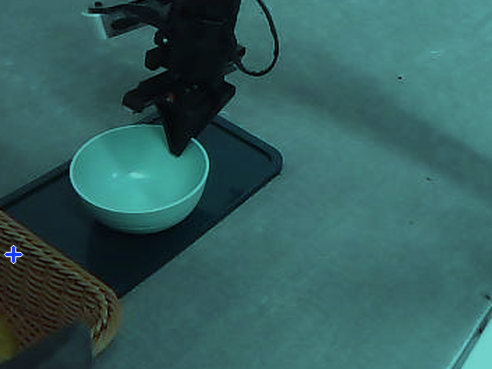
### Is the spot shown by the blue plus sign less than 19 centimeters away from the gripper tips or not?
no

